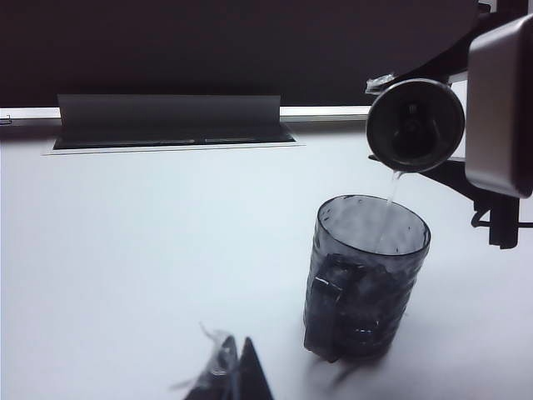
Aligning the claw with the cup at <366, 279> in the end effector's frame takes 6.6 cm right and 7.8 cm down.
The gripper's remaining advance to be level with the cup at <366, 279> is 11.8 cm.
